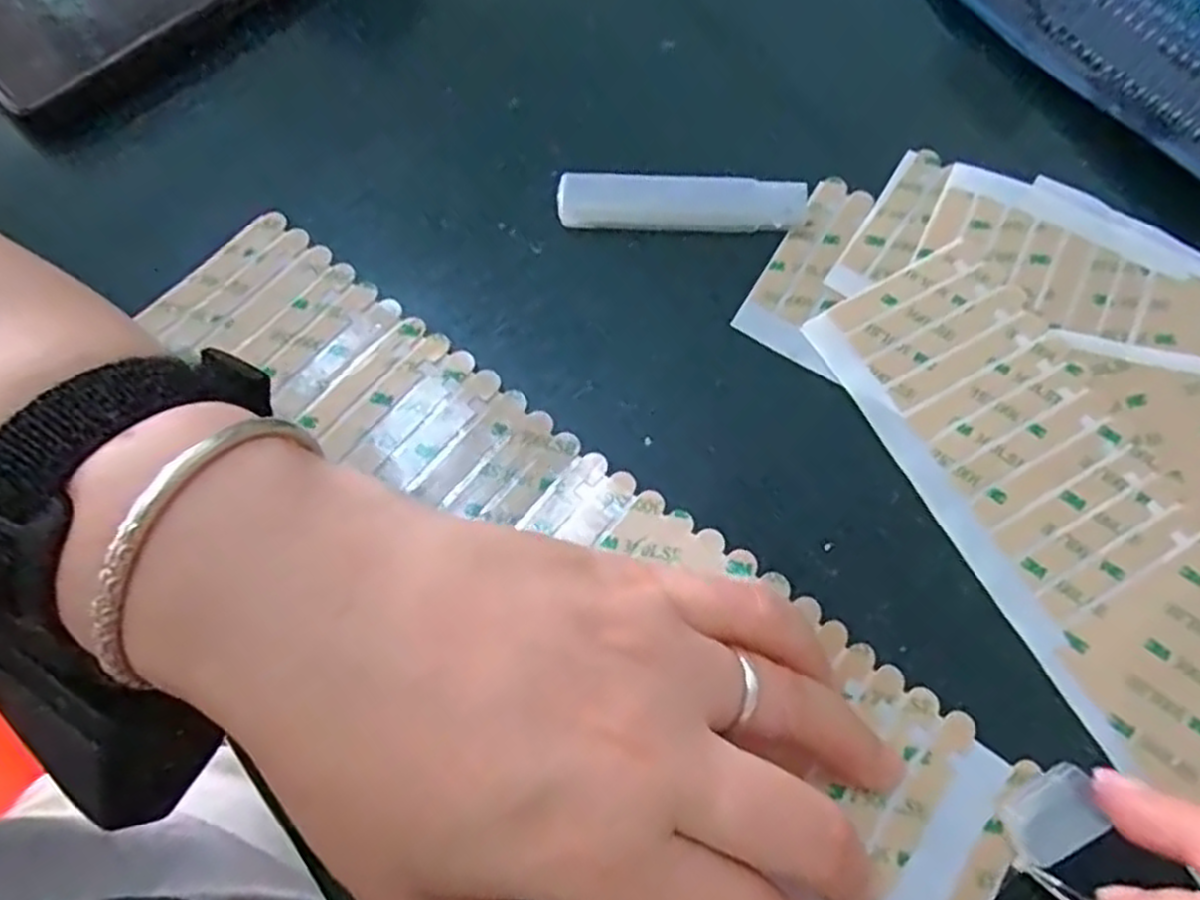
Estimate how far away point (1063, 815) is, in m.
0.20
